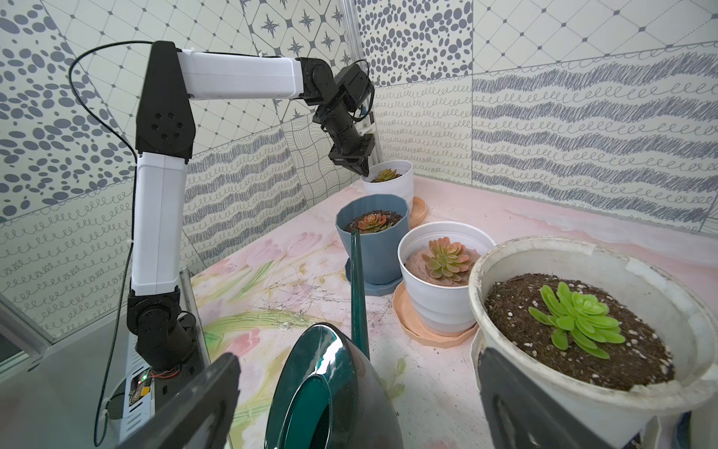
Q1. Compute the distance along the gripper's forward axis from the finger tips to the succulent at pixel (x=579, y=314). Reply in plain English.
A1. Around 10.3 cm forward.

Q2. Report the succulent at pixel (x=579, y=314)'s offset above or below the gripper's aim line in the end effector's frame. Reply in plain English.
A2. It's 8.2 cm down.

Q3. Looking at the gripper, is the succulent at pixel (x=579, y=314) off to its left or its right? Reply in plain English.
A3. My answer: right.

